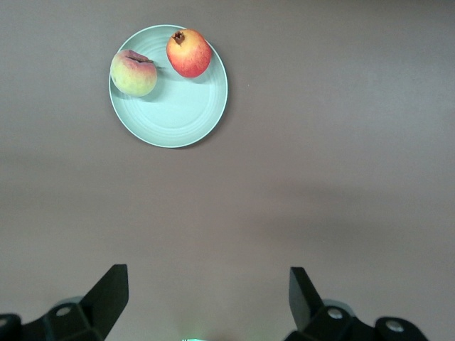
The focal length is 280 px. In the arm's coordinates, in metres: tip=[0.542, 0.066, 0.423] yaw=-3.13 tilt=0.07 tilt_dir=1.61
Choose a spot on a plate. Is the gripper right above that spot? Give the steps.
Plate: at (174, 116)
Where the gripper would land: (221, 162)
Error right in the picture ≈ -0.092 m
Error up in the picture ≈ 0.095 m
Picture right, in the arm's axes = (cos(yaw), sin(yaw)) = (cos(-3.13), sin(-3.13)) = (-1.000, -0.012)
Picture up, in the arm's axes = (-sin(yaw), cos(yaw)) = (0.012, -1.000)
Move = error right × picture right + error up × picture up = -0.092 × (-1.000, -0.012) + 0.095 × (0.012, -1.000) = (0.093, -0.094) m
Target = tip + move = (0.542, 0.066) + (0.093, -0.094) = (0.635, -0.028) m
Distance to move = √(0.093² + (-0.094)²) = 0.132 m
Lined up (within 0.02 m)? 0.132 ≥ 0.02, so no
